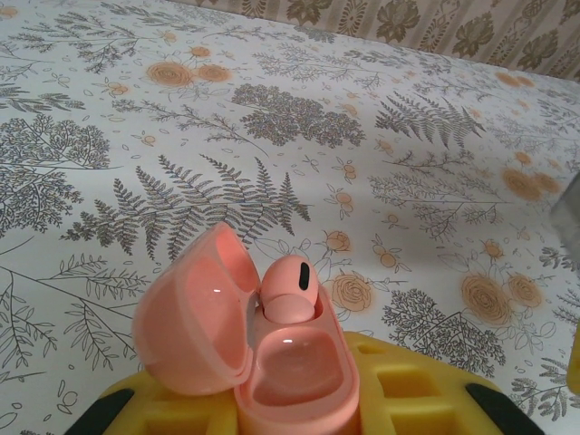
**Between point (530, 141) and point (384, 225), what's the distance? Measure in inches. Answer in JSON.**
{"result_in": 11.3}

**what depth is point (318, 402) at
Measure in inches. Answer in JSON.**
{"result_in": 2.5}

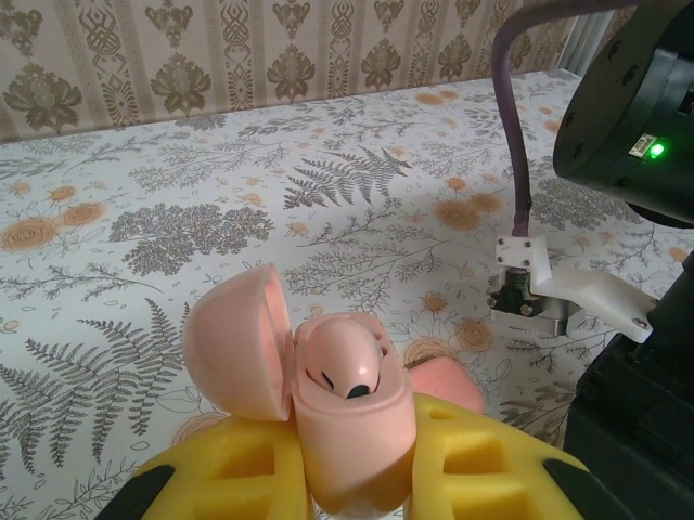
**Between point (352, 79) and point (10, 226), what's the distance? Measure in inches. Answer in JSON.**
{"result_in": 18.0}

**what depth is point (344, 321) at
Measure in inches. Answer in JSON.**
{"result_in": 2.9}

